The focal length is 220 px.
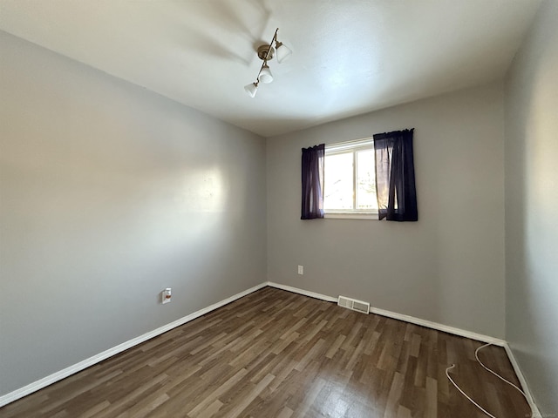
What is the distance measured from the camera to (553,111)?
1.16 m

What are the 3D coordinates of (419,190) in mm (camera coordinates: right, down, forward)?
(1532, -204, 2400)

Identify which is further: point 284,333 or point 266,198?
point 266,198

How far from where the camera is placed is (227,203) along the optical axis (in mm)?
3064

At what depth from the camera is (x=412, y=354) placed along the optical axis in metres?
1.92

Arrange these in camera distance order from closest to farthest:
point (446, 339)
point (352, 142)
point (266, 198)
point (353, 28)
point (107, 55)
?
point (353, 28) < point (107, 55) < point (446, 339) < point (352, 142) < point (266, 198)

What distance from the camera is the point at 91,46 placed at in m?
1.61

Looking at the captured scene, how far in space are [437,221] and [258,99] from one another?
2.31 meters

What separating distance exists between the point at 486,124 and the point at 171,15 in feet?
9.01

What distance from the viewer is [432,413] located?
137 centimetres

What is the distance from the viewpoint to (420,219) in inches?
94.3

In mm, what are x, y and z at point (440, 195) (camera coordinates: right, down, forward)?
(1683, -141, 2295)

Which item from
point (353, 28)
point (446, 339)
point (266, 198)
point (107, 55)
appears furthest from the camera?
point (266, 198)

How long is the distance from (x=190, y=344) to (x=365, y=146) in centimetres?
296

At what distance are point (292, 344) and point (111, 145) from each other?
2463 millimetres

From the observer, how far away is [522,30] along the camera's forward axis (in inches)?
57.1

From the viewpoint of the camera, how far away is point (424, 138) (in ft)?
7.84

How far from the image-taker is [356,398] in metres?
1.49

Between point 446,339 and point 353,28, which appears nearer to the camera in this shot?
point 353,28

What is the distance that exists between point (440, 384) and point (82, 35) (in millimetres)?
3508

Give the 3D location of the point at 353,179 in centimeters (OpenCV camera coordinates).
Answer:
(99, -39, 293)

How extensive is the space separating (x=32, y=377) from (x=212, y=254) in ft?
5.46

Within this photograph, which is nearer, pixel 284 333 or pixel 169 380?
pixel 169 380
